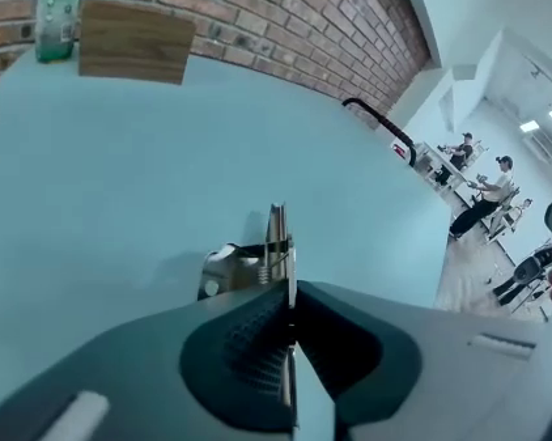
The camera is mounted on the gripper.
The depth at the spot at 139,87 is 24.5 centimetres.
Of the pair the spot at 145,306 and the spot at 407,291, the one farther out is the spot at 407,291.
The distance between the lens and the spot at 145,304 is 12.3 centimetres.
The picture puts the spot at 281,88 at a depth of 57.1 centimetres.
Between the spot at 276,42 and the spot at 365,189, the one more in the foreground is the spot at 365,189.
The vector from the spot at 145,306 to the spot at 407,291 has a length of 29.7 centimetres.
